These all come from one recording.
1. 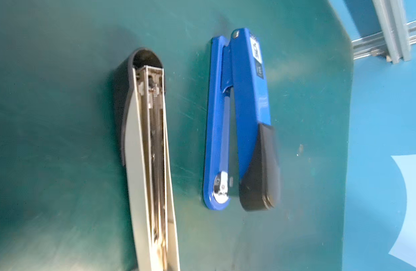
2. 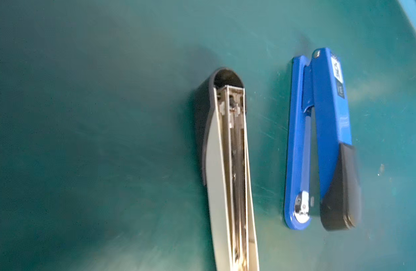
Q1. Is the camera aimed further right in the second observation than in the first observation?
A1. No.

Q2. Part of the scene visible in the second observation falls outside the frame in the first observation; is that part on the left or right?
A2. Left.

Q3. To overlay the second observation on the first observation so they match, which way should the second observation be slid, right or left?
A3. Left.

